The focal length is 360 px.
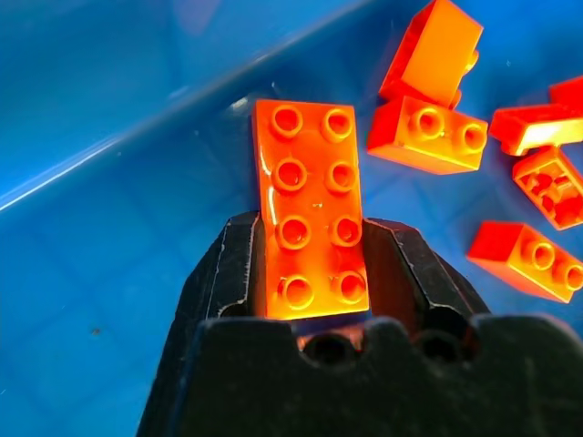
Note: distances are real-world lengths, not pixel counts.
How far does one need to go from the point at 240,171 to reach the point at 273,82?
31 millimetres

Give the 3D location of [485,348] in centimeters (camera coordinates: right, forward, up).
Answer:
(3.2, 5.6, -2.1)

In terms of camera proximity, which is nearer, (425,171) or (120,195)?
(120,195)

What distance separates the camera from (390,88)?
0.118 m

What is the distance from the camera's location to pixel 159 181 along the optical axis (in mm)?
111

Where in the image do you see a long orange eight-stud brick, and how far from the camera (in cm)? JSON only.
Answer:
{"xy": [312, 231], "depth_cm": 11.1}

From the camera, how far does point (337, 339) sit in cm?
6.1

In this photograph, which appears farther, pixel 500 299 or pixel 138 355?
pixel 500 299

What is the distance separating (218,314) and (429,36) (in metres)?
0.106

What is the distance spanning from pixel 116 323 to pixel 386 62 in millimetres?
126

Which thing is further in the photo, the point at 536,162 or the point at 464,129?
the point at 536,162

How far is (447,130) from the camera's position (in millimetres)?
110

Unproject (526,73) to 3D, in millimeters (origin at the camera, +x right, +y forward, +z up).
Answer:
(99, 147, 60)

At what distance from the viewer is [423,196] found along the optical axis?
128mm

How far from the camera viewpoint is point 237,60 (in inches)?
4.40

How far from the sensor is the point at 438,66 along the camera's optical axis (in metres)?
0.114

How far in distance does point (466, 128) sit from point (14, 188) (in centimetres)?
13.7

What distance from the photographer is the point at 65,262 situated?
0.351 feet
